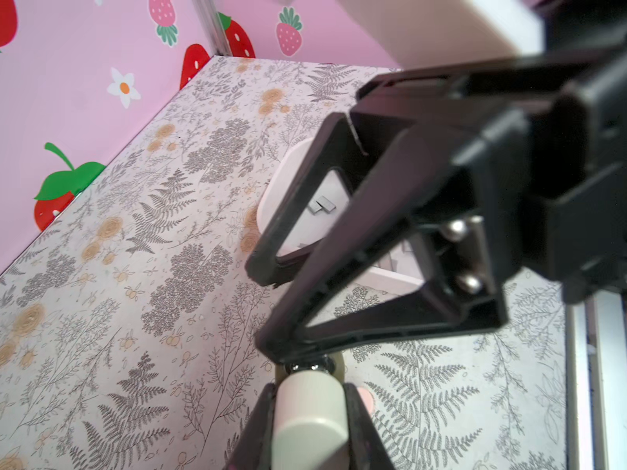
> How far off is the spot at pixel column 305, row 176 from whoever took this picture, in cm?
11.4
> distance from the spot at pixel column 71, row 246 to the spot at pixel column 501, row 432, in cm?
58.3
> Checking: how far is the spot at pixel column 622, row 203 from my camera right now, in cm?
6.1
